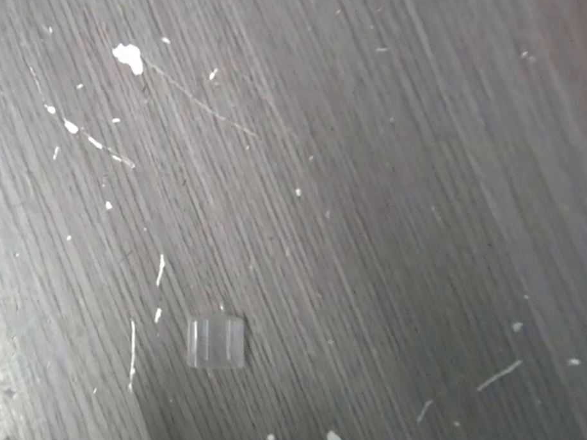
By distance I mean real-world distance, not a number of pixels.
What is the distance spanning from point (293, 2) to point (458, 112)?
0.06 metres

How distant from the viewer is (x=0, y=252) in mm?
114

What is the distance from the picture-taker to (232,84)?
0.462ft

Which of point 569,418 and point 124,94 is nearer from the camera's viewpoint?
point 124,94

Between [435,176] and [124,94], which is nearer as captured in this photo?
[124,94]

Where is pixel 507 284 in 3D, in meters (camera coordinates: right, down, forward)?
(0.064, 0.019, 0.168)

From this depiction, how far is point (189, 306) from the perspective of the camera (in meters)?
0.13

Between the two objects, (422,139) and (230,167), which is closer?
(230,167)

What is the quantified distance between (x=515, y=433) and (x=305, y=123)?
0.11 meters

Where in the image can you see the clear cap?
(216, 343)

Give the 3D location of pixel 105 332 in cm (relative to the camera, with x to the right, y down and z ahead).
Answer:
(-5.8, 3.4, 12.5)

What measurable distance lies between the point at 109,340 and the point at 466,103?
136 mm

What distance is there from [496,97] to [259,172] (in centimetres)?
8.1

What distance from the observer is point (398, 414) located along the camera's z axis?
155 millimetres

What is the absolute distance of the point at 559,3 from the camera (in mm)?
177

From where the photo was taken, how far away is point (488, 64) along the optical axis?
0.554 feet

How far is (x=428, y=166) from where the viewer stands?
161 millimetres

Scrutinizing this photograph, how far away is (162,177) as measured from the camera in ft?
0.43
